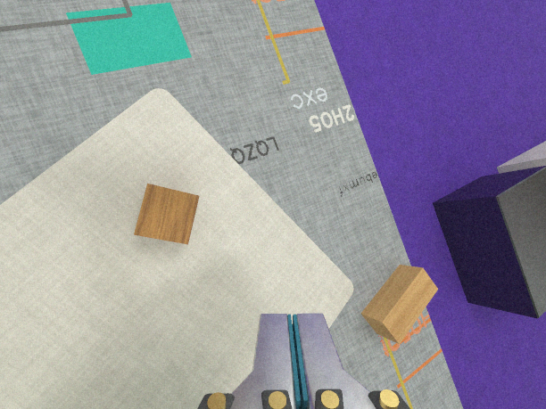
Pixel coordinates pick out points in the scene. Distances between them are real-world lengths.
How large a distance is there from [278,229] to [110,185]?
0.128 meters

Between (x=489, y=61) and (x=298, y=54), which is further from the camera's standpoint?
(x=489, y=61)

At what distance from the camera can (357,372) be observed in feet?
0.851

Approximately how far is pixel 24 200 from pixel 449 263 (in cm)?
140.1

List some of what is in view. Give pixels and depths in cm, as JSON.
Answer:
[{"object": "block", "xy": [167, 214], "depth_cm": 18.2}]

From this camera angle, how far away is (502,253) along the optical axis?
1.041 metres

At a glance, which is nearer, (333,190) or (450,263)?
(333,190)

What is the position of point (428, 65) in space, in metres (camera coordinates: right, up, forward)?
(0.686, 0.614, 1.288)

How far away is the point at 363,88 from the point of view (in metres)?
1.142

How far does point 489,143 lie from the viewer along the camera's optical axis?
1.395 metres

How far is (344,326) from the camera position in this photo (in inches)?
10.18

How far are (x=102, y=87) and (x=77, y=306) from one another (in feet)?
0.486

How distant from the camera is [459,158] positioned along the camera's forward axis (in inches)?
51.61

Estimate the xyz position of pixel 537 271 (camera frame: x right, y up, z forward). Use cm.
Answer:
(93.3, -23.5, 103.4)

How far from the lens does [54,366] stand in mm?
181

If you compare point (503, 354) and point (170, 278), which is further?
point (503, 354)

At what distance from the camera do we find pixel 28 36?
19.1 centimetres

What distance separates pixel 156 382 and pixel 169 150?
0.535 feet
